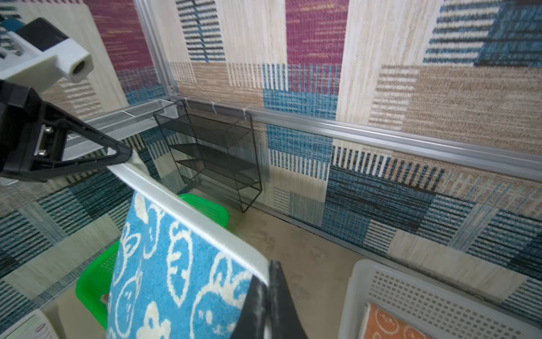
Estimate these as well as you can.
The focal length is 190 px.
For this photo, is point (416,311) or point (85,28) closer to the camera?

point (416,311)

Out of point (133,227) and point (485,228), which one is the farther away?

point (485,228)

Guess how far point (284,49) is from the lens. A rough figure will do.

471 mm

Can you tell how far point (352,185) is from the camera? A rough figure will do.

566 mm

